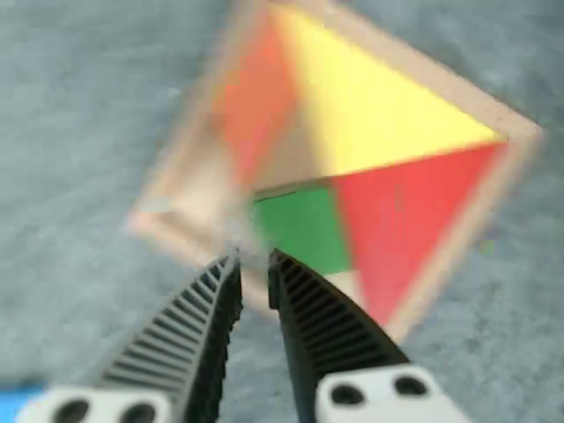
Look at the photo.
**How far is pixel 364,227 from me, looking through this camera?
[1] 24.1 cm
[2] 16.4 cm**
2

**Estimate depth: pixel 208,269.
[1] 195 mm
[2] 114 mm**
2

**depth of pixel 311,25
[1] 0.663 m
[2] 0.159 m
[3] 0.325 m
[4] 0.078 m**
2

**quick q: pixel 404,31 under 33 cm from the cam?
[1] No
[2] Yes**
2

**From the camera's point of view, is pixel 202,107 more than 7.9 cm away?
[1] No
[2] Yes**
2

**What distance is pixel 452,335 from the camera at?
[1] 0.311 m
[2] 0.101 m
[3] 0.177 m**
3

